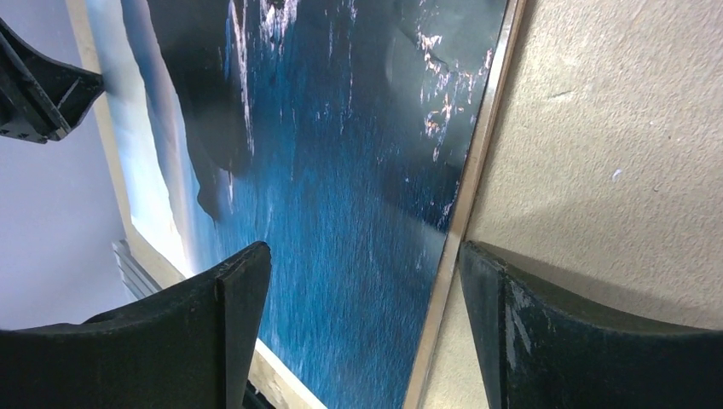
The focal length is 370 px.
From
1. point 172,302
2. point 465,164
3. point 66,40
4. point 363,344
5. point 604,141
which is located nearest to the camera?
point 172,302

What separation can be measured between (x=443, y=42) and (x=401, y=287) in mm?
108

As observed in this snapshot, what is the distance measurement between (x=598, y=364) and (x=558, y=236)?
0.236ft

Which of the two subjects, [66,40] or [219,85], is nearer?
[219,85]

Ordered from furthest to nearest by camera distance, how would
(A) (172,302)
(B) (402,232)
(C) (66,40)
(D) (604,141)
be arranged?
(C) (66,40) → (B) (402,232) → (D) (604,141) → (A) (172,302)

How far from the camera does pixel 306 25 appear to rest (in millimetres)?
168

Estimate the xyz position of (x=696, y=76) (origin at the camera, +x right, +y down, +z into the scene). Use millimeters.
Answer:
(82, -33, 91)

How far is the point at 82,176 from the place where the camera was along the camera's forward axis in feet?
1.641

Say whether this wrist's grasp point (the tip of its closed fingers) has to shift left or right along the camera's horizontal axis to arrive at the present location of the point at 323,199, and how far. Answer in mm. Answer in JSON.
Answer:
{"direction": "left", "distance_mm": 22}

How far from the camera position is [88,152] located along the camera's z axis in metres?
0.494

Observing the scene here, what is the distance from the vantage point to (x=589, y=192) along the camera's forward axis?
115mm

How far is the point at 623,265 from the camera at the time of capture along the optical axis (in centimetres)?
11.4

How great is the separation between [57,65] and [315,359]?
0.335 metres

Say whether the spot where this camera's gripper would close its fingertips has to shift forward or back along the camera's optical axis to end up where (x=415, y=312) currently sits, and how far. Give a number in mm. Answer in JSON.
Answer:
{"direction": "forward", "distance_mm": 28}

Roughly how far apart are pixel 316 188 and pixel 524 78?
11.6cm

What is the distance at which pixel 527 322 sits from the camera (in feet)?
0.284

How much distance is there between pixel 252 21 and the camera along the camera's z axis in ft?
0.629

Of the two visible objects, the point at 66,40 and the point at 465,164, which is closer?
the point at 465,164

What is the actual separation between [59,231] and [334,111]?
1.742ft

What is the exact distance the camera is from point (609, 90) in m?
0.103

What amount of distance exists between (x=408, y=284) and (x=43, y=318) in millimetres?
613

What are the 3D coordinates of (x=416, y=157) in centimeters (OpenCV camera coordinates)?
(1.9, -2.2, 15.1)

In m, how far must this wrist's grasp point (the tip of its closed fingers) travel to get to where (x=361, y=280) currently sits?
0.052

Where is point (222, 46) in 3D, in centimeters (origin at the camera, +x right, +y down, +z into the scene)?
(-8.6, -9.7, 21.7)

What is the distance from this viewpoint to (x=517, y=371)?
92mm

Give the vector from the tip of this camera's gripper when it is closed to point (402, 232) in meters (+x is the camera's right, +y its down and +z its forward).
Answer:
(0.017, -0.006, 0.018)
